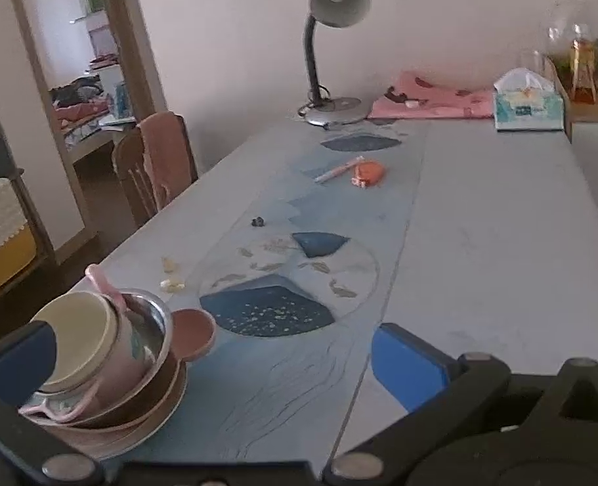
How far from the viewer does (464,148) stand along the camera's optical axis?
961 millimetres

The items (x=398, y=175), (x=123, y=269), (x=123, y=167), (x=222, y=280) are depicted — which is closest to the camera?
(x=222, y=280)

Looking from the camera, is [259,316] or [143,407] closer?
[143,407]

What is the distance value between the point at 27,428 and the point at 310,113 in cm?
129.2

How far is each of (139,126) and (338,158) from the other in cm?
77.9

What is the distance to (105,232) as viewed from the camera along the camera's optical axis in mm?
2736

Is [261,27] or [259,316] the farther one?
[261,27]

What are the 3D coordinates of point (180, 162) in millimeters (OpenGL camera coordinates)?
(-399, 271, -1596)

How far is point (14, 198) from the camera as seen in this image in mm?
1986

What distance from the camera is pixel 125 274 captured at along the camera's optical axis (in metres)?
0.741

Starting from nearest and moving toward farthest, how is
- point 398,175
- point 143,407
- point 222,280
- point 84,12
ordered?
point 143,407 < point 222,280 < point 398,175 < point 84,12

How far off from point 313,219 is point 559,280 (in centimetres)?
41.0

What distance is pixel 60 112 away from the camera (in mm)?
3756

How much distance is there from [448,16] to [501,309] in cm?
101.0

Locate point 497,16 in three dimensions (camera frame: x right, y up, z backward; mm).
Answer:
(582, 610, -1184)

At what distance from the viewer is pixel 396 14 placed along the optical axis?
1275mm

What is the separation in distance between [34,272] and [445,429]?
265.4 centimetres

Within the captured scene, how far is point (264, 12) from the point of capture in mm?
1387

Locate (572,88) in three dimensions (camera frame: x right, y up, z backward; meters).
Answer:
(0.681, 0.353, -1.009)

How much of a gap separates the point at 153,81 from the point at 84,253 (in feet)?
4.332

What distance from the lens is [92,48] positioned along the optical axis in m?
3.425

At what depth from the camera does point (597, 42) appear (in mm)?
1022

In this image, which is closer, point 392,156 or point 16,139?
point 392,156
